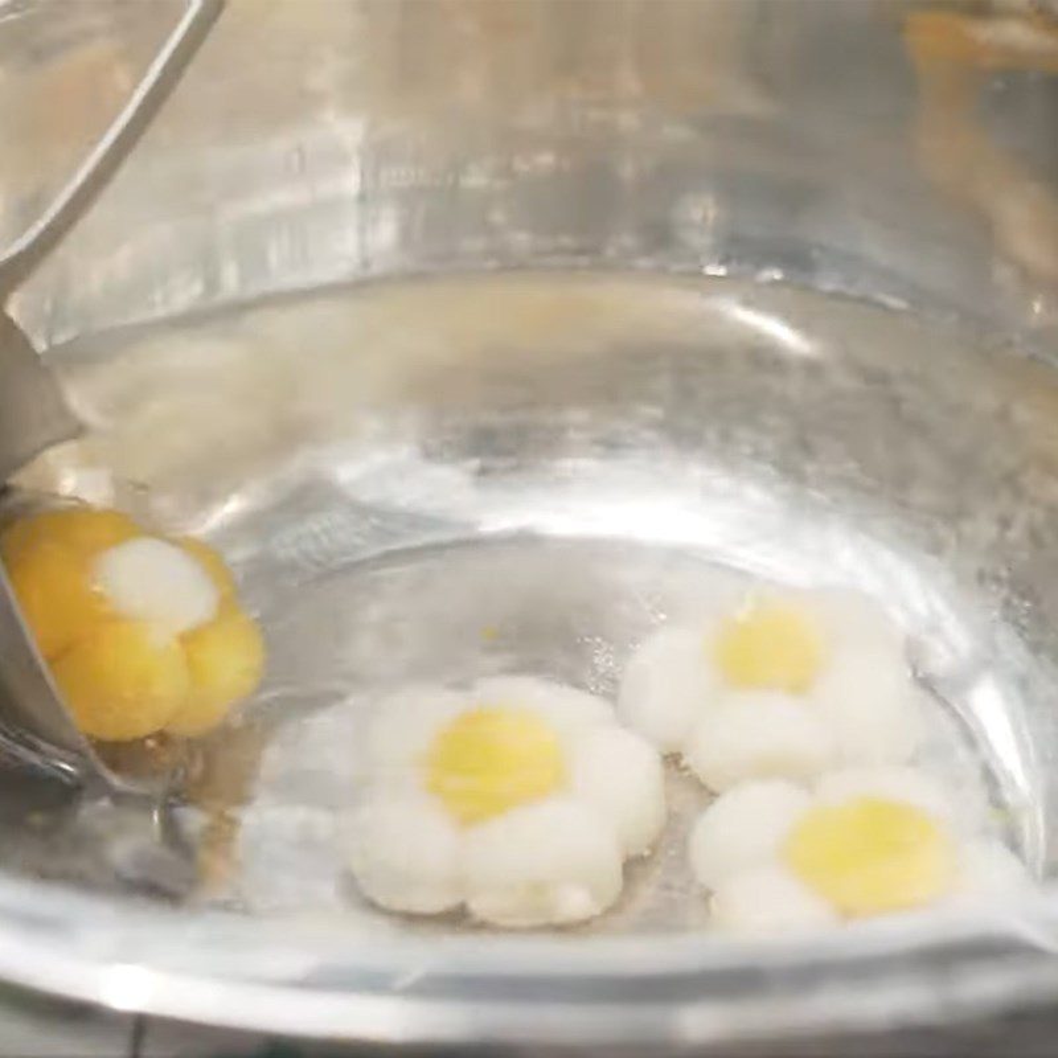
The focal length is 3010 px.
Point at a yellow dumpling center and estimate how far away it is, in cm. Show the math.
Pixel: (872, 856)
Edges: (786, 845), (954, 866)
Size in pixels = √((954 - 786)² + (866 - 845)²) = 169 px
Actual size ≈ 2.5 cm
Depth = focal length · actual size / size in pixels = 3010 · 2.5 / 169 = 44.5 cm
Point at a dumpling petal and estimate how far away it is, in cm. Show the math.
Pixel: (542, 865)
Edges: (466, 878), (619, 851)
Size in pixels = √((619 - 466)² + (878 - 851)²) = 155 px
Actual size ≈ 2.4 cm
Depth = focal length · actual size / size in pixels = 3010 · 2.4 / 155 = 46.6 cm
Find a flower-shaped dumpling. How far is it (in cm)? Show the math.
Pixel: (844, 852)
Edges: (691, 857), (1005, 847)
Size in pixels = √((1005 - 691)² + (857 - 847)²) = 314 px
Actual size ≈ 4.7 cm
Depth = focal length · actual size / size in pixels = 3010 · 4.7 / 314 = 45.1 cm
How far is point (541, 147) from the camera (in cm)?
57.8
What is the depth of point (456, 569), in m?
0.557
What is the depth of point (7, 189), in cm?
53.8
